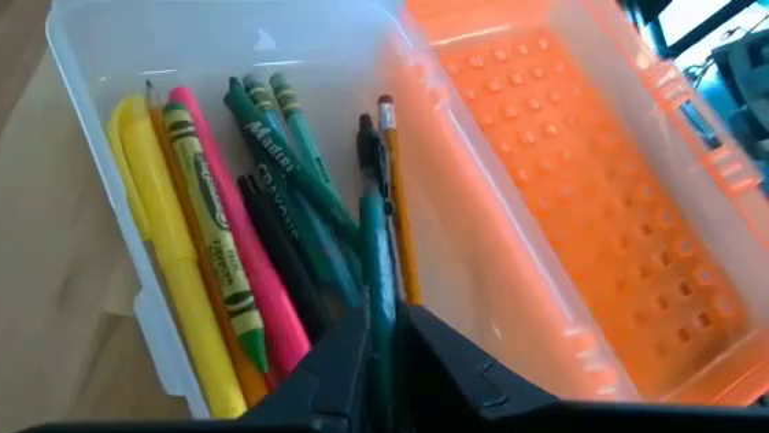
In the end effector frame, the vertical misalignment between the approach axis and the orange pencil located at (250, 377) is 2.6 cm down.
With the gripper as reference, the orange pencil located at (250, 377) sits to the left.
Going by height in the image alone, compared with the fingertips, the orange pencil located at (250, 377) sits lower.
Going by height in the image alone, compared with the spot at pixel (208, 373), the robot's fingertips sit higher.
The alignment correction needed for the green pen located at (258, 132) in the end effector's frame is 3.9 cm left and 3.9 cm up.
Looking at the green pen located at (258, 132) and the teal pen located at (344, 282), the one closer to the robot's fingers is the teal pen.
